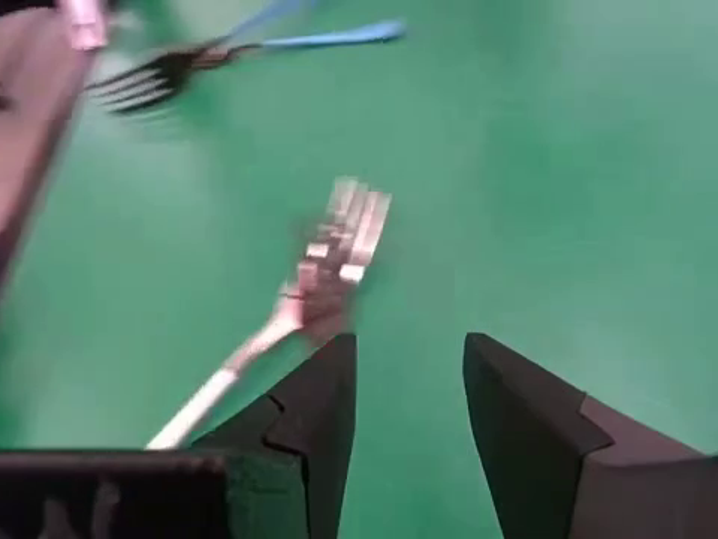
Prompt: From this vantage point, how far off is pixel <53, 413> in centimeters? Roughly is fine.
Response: Somewhere near 21 cm.

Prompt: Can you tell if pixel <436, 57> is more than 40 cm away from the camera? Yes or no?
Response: no

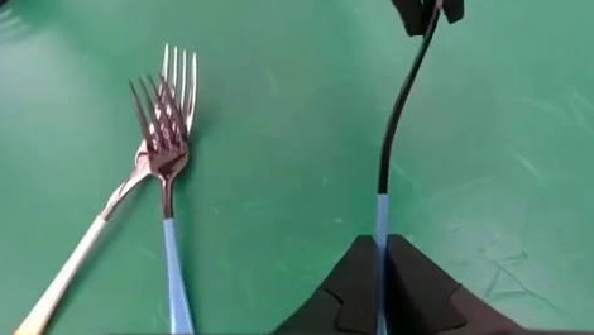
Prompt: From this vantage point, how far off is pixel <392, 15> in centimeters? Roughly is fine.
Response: Somewhere near 23 cm.

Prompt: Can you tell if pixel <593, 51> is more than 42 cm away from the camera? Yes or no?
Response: no

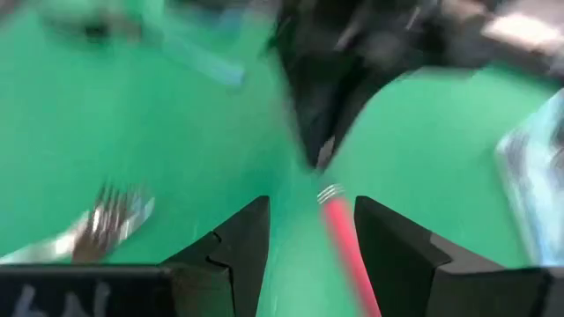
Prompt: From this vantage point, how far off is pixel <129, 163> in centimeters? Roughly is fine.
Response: Somewhere near 23 cm.

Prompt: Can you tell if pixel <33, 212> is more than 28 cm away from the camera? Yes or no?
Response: no

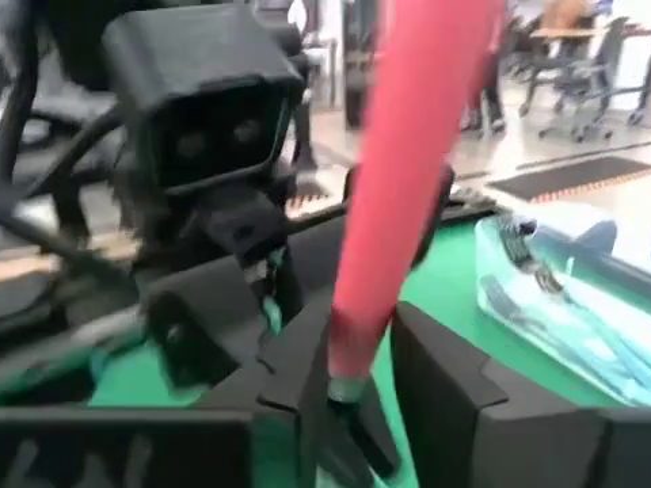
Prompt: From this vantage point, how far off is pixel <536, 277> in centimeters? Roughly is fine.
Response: Somewhere near 42 cm.

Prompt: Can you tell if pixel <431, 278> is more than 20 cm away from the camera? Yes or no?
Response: yes

